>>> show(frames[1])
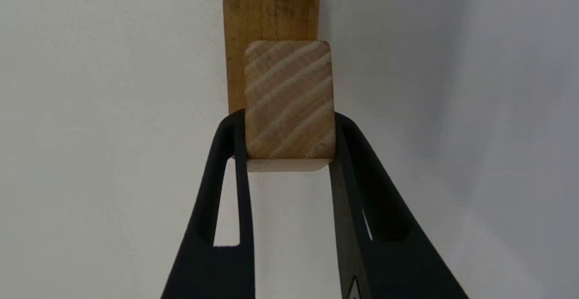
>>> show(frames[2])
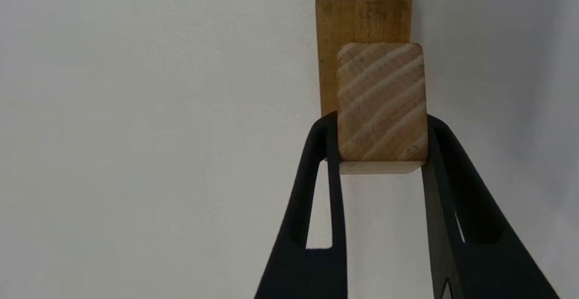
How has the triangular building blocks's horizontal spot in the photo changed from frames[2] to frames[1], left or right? left
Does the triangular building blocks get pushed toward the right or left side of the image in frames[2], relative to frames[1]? right
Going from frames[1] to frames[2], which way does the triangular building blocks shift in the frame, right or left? right
